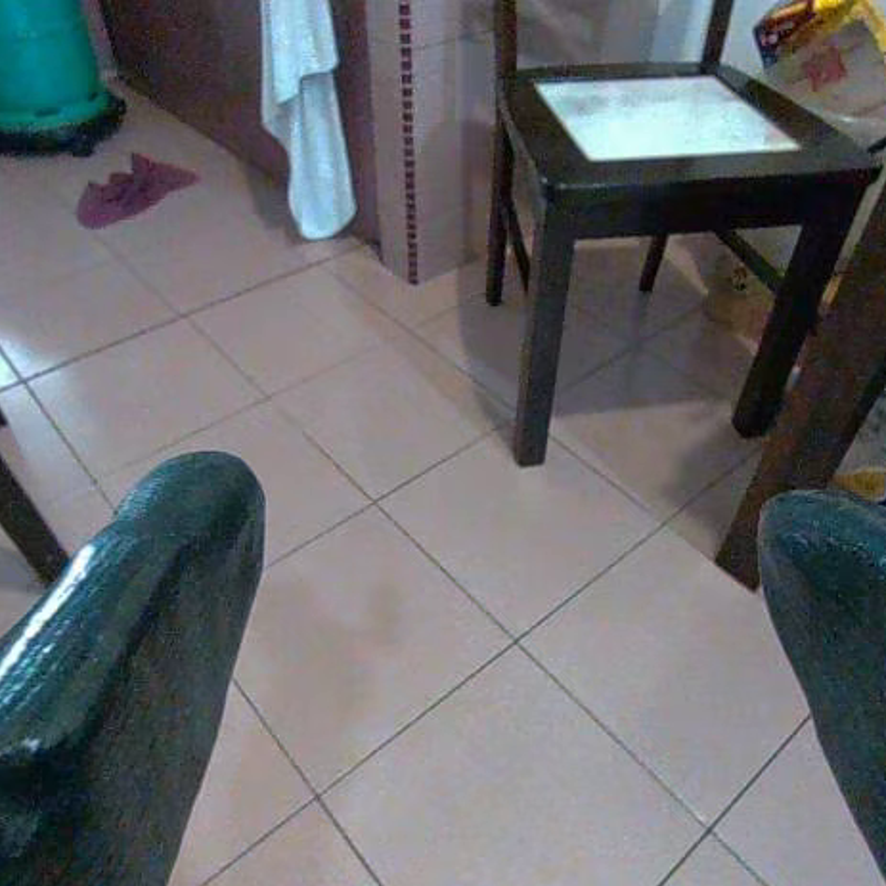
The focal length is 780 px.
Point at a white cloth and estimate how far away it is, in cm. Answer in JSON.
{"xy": [299, 110], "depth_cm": 129.5}
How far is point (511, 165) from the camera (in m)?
1.164
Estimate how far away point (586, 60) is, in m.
1.350
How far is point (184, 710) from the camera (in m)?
0.076
